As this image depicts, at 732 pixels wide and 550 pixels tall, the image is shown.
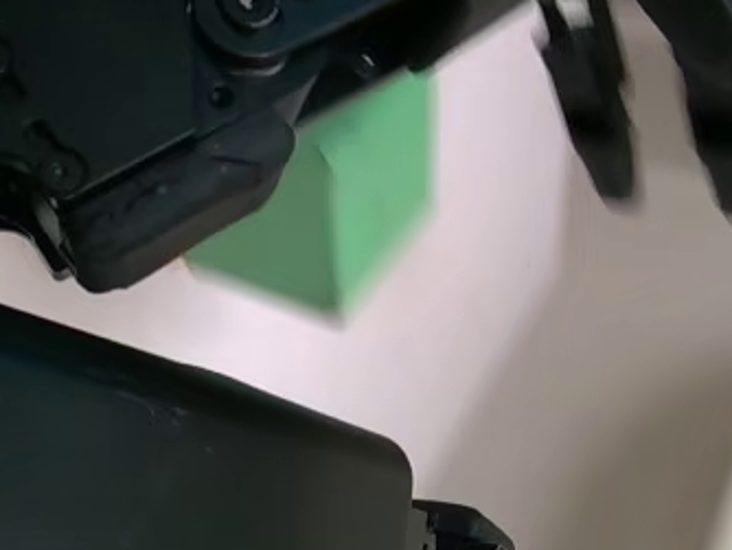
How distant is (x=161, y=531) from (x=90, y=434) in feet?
0.04

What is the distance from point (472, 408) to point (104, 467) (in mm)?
855

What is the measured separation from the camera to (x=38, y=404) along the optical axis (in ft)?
0.20

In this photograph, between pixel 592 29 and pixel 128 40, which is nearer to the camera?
pixel 128 40

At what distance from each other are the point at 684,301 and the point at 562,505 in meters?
0.30

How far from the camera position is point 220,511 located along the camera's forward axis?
74 mm

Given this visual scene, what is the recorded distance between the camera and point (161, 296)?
377 millimetres

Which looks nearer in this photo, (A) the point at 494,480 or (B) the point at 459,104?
(B) the point at 459,104

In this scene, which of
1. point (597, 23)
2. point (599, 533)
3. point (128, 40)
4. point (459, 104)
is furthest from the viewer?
point (599, 533)

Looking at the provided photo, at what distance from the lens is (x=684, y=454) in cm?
85.1

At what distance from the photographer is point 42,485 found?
0.06 m

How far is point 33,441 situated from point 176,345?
1.127 feet

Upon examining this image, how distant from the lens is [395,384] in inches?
26.59

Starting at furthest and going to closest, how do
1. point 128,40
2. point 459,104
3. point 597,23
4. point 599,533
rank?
point 599,533 → point 459,104 → point 597,23 → point 128,40

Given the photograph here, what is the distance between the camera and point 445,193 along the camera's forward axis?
2.160 ft

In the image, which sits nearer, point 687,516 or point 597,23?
point 597,23

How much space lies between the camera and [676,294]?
3.250ft

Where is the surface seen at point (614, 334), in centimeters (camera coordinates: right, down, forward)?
(27.3, 6.4, 96.1)

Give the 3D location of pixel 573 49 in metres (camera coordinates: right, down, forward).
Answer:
(0.082, -0.090, 0.342)

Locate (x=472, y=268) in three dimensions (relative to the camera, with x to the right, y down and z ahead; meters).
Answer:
(0.093, -0.006, 0.767)

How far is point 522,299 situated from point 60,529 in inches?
35.96

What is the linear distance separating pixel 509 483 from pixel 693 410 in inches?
8.06

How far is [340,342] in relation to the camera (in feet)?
1.85
